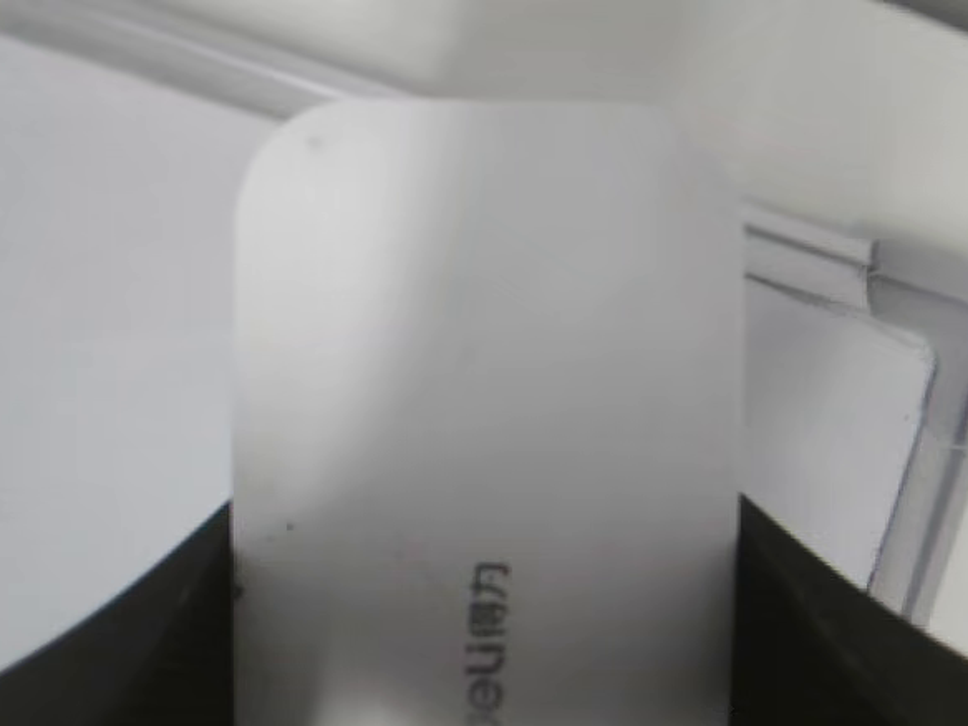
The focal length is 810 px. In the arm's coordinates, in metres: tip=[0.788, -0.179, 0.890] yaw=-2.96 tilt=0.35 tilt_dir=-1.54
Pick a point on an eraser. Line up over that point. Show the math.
Eraser: pixel (483, 450)
Where the gripper would land: (481, 538)
Error right in the picture ≈ -0.002 m
Error up in the picture ≈ 0.018 m
Picture right, in the arm's axes = (cos(yaw), sin(yaw)) = (cos(-2.96), sin(-2.96)) = (-0.984, -0.181)
Picture up, in the arm's axes = (-sin(yaw), cos(yaw)) = (0.181, -0.984)
Move = error right × picture right + error up × picture up = -0.002 × (-0.984, -0.181) + 0.018 × (0.181, -0.984) = (0.005, -0.017) m
Goal = tip + move = (0.788, -0.179) + (0.005, -0.017) = (0.793, -0.196) m
Length of the move = √(0.005² + (-0.017)²) = 0.018 m
Lined up before moving (within 0.02 m)? 0.018 < 0.02, so yes
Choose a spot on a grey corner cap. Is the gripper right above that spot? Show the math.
Grey corner cap: pixel (962, 315)
Where the gripper would land: (481, 538)
Error right in the picture ≈ 0.141 m
Error up in the picture ≈ 0.031 m
Picture right, in the arm's axes = (cos(yaw), sin(yaw)) = (cos(-2.96), sin(-2.96)) = (-0.984, -0.181)
Picture up, in the arm's axes = (-sin(yaw), cos(yaw)) = (0.181, -0.984)
Move = error right × picture right + error up × picture up = 0.141 × (-0.984, -0.181) + 0.031 × (0.181, -0.984) = (-0.133, -0.056) m
Goal = tip + move = (0.788, -0.179) + (-0.133, -0.056) = (0.655, -0.235) m
Length of the move = √((-0.133)² + (-0.056)²) = 0.144 m
Lined up (within 0.02 m)? 0.144 ≥ 0.02, so no
